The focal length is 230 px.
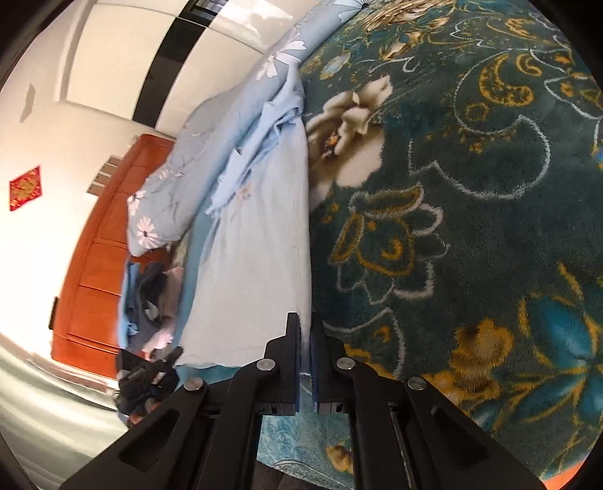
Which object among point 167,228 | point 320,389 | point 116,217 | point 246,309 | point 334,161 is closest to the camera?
point 320,389

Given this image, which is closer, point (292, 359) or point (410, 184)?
point (292, 359)

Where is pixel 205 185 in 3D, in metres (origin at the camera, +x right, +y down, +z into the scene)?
(-0.325, -0.253, 0.717)

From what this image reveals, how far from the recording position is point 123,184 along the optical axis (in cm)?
112.1

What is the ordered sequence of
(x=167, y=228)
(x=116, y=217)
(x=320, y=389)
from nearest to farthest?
1. (x=320, y=389)
2. (x=167, y=228)
3. (x=116, y=217)

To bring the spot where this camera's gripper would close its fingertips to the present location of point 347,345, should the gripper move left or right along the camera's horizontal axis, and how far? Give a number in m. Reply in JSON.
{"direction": "right", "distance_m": 0.027}

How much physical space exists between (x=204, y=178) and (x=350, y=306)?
74.2 centimetres

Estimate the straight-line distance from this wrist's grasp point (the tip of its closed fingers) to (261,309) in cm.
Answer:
8.8

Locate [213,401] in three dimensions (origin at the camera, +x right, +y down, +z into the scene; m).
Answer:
(-0.029, 0.048, 0.063)

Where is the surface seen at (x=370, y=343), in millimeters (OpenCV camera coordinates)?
(39, 47, 117)

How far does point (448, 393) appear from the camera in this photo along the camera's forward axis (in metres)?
0.07

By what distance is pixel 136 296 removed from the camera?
50.9 cm

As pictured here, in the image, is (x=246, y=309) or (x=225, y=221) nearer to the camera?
(x=246, y=309)

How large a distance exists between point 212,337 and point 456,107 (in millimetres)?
352

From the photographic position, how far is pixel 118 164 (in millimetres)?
1165

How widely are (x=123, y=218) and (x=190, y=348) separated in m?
1.17

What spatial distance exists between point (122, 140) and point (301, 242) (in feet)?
7.09

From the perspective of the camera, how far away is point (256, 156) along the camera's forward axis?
371mm

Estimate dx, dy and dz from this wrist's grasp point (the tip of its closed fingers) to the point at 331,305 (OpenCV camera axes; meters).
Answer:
(0.019, -0.006, 0.019)

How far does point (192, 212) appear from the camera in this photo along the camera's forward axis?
81.3cm

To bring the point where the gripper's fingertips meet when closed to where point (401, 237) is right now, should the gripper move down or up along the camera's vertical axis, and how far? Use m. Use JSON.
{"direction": "up", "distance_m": 0.048}

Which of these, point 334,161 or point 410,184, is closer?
point 410,184

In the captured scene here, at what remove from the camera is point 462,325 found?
80 mm

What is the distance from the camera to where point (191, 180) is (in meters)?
0.85

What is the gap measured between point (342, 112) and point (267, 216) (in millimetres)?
142

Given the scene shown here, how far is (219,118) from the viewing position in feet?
3.49

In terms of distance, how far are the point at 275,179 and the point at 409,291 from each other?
21.2cm
